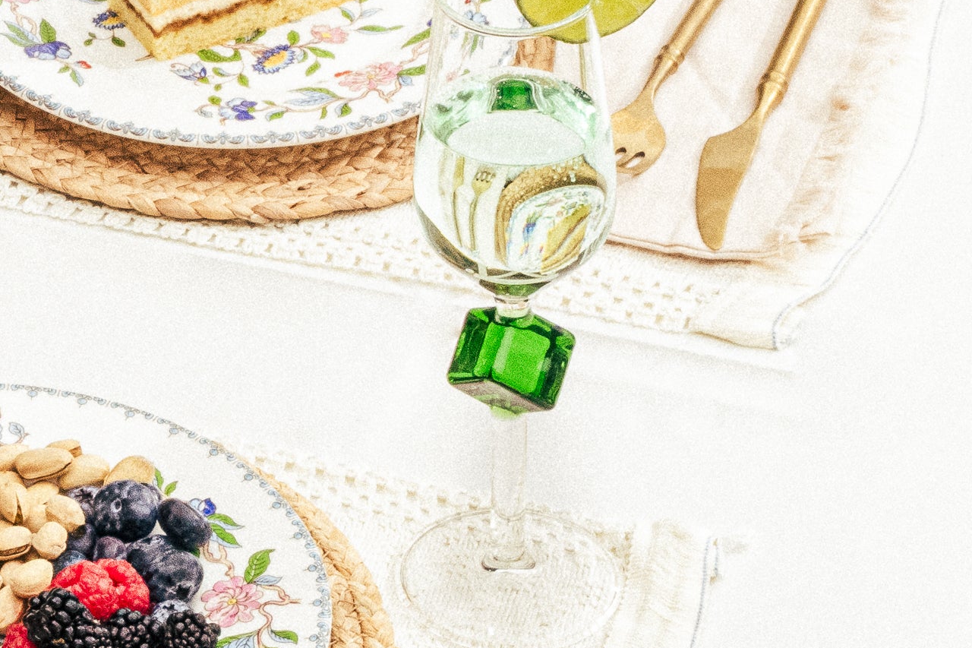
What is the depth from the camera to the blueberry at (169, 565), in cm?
159.0
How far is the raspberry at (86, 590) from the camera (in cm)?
157.9
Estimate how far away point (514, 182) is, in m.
1.593
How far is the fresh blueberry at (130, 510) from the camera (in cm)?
160.7
